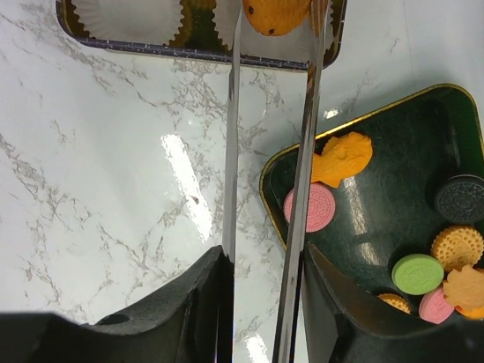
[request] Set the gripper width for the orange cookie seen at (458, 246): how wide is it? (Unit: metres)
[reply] It measures about 0.043 m.
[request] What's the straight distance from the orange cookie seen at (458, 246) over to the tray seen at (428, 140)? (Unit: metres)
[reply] Straight line: 0.103 m.
